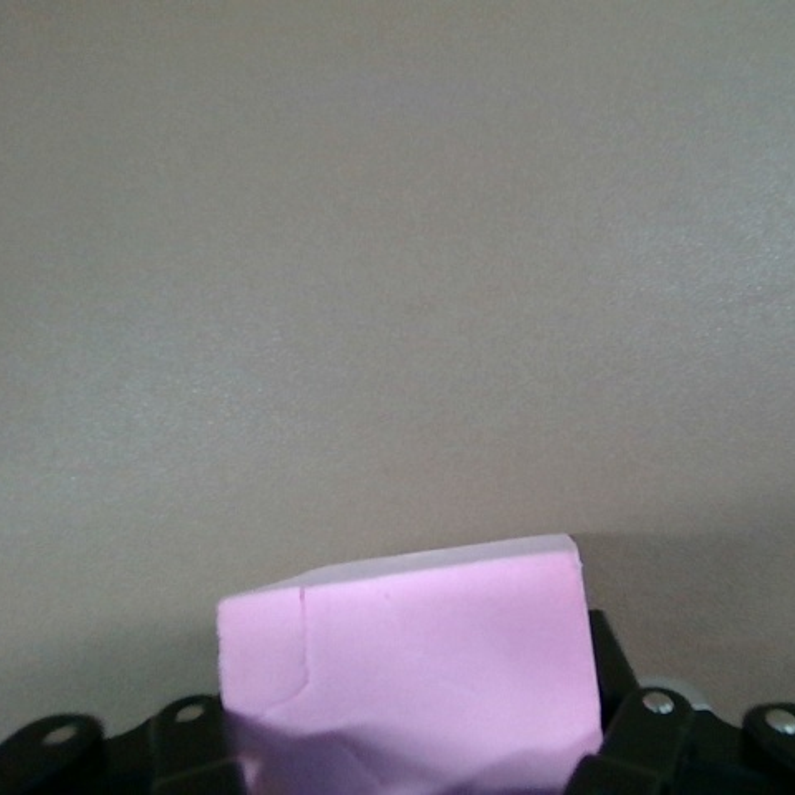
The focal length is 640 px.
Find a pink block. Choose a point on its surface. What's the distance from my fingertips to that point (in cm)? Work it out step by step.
Where the fingertips would meet: at (445, 633), depth ~ 16.4 cm
Pink block: at (426, 671), depth ~ 11.2 cm
Ahead = object depth - fingertip depth = 11.2 - 16.4 = -5.2 cm
Right of the fingertips ~ 0.0 cm
Down from the fingertips ~ -1.2 cm
Total distance = sqrt(ahead**2 + right**2 + down**2) = sqrt((-5.2)**2 + 0.0**2 + (-1.2)**2) = 5.3 cm
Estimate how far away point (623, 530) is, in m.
0.175
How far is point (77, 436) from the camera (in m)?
0.189
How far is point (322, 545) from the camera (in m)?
0.180
